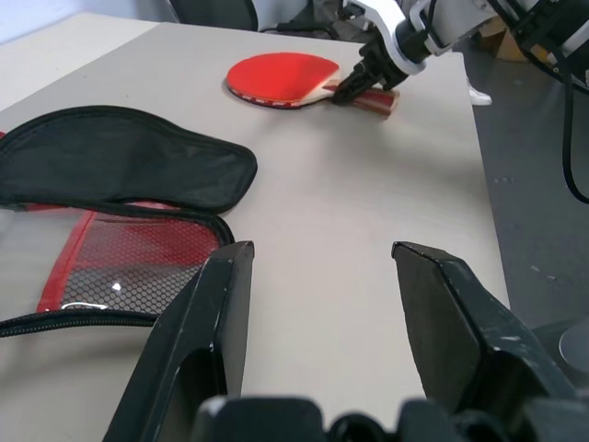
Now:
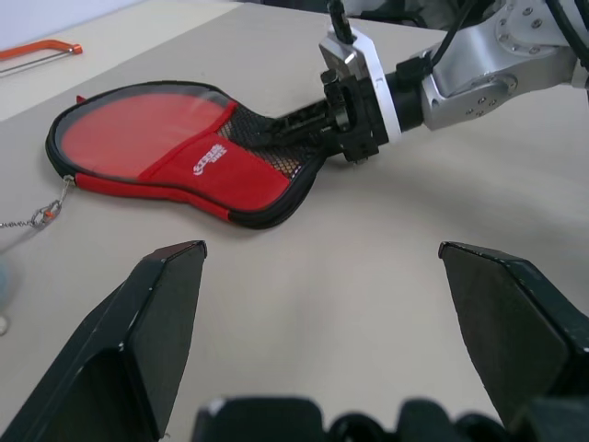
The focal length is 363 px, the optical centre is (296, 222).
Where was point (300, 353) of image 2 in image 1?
[259, 330]
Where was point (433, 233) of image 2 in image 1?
[360, 213]
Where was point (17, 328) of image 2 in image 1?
out of view
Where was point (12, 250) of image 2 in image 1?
out of view
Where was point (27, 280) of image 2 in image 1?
out of view
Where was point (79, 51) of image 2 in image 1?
out of view
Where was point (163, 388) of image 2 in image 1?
on the gripper
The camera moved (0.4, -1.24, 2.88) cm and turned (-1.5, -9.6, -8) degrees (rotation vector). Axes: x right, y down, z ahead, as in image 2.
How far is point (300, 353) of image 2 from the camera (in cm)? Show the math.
In image 1: (259, 330)
Lens distortion: small
With the camera's turn undone = (259, 330) rotated by (1.5, 9.6, 8) degrees = (306, 317)
Shift in y = 317 − 353 = -36 px
Pixels from centre = 317 − 222 = 95 px
Depth = (focal length × move down − pixels from centre × move ahead) ÷ shift = (363 × (-1.24) − 95 × 2.88) ÷ (-36) = (-450.12 − 273.6) ÷ (-36) = -723.72 ÷ (-36) = 20.1 cm
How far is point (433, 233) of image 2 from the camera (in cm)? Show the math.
In image 1: (360, 213)
Lens distortion: small
With the camera's turn undone = (360, 213) rotated by (1.5, 9.6, 8) degrees = (426, 217)
Shift in y = 217 − 233 = -16 px
Pixels from centre = 217 − 222 = -5 px
Depth = (focal length × move down − pixels from centre × move ahead) ÷ shift = (363 × (-1.24) − (-5) × 2.88) ÷ (-16) = (-450.12 − (-14.4)) ÷ (-16) = -435.72 ÷ (-16) = 27.2 cm
